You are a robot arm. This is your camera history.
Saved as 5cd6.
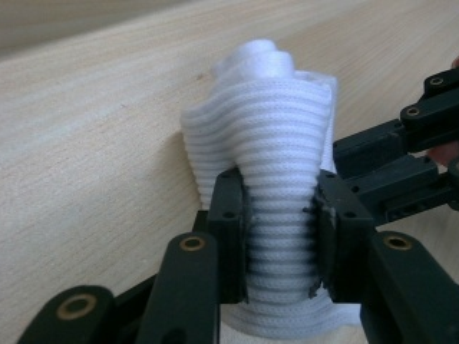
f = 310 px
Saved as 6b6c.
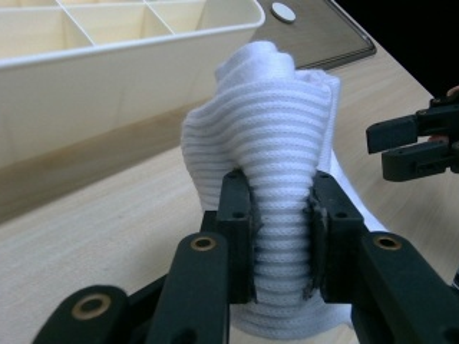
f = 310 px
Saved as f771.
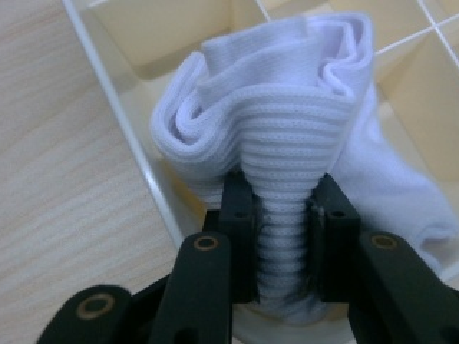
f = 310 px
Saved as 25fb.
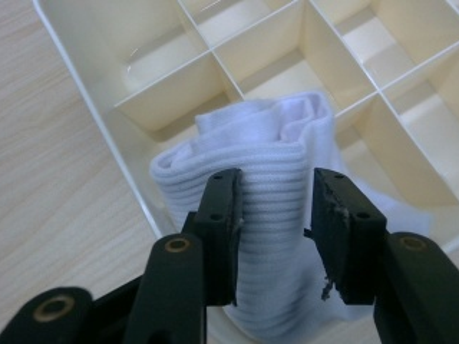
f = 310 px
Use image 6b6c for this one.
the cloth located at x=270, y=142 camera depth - 9cm
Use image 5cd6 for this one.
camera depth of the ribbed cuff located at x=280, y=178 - 9cm
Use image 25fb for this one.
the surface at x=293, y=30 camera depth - 18cm
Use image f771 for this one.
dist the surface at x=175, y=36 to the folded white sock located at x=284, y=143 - 10cm
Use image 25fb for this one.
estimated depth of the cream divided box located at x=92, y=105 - 13cm
